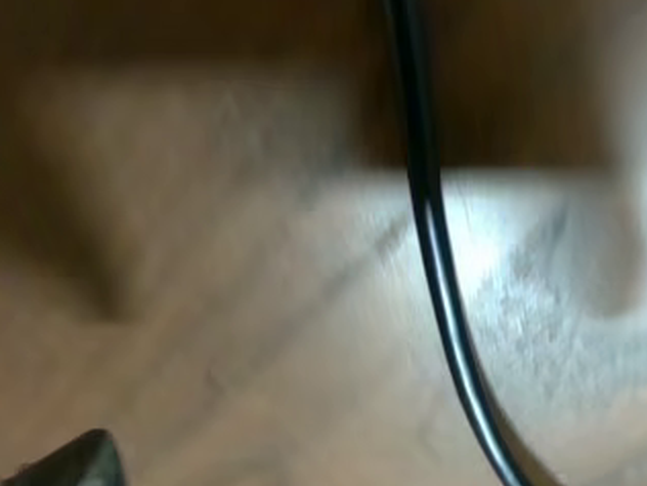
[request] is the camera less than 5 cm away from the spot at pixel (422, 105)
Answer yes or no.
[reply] No
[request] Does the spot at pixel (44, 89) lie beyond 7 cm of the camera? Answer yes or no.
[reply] Yes
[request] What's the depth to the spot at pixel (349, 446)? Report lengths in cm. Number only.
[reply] 13
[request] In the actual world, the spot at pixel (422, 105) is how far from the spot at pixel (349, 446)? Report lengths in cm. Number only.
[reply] 7
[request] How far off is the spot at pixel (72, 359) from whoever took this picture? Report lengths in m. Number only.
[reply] 0.12
